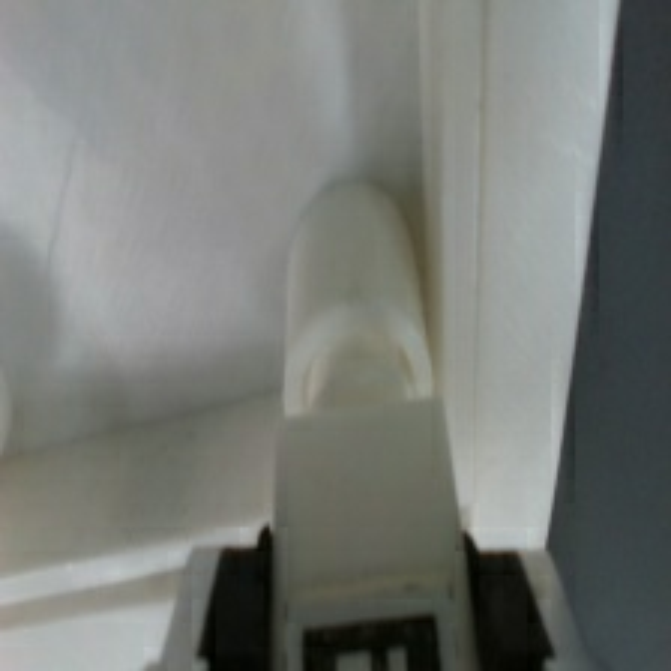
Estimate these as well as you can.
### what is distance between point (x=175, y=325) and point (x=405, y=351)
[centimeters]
7.0

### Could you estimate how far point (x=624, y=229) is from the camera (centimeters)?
12.6

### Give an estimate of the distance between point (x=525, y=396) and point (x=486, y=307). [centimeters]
1.9

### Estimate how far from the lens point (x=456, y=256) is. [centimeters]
9.5

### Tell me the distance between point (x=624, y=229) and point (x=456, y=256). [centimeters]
6.2

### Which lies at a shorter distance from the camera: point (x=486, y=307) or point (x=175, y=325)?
point (x=486, y=307)

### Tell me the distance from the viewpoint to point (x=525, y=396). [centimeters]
10.9

